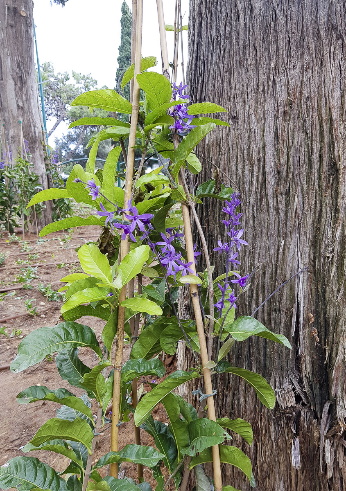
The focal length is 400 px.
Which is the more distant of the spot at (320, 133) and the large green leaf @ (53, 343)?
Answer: the spot at (320, 133)
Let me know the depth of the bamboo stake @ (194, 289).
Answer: 81.0 centimetres
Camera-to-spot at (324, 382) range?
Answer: 94.8 centimetres
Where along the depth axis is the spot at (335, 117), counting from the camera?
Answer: 92.6 centimetres
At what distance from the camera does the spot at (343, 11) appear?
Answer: 91.4 centimetres
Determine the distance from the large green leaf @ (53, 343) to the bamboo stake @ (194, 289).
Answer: 29.4 centimetres
